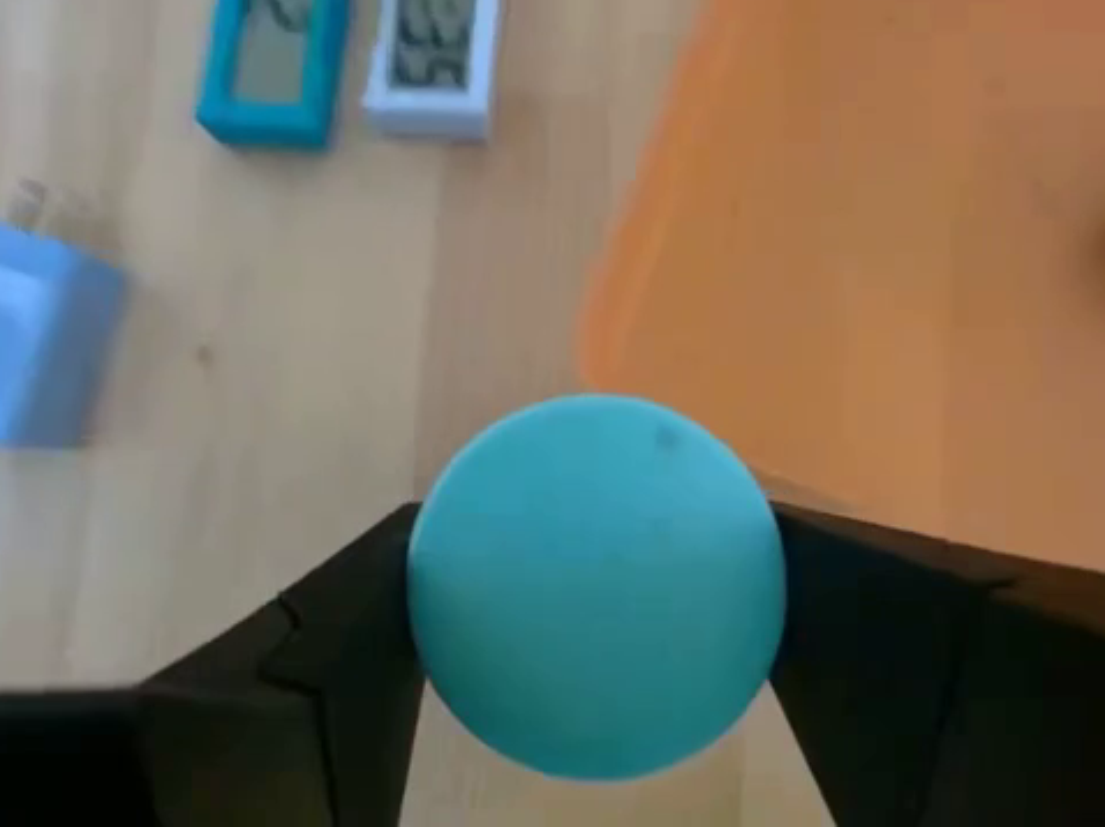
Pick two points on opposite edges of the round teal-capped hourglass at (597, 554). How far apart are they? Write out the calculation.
True span ≈ 4.2 cm
Edges: (597, 396), (597, 779)
Span in the image = 779 - 396 = 383 px
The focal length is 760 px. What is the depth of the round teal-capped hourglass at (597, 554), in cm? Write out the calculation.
Distance from the camera = focal length * true span / span in the image = 760 * 4.2 / 383 = 8.3 cm
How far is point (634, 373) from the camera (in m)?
0.21
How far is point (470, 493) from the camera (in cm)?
8.6
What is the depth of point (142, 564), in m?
0.21
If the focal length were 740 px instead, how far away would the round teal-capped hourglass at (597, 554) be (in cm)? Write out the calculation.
Distance from the camera = focal length * true span / span in the image = 740 * 4.2 / 383 = 8.1 cm
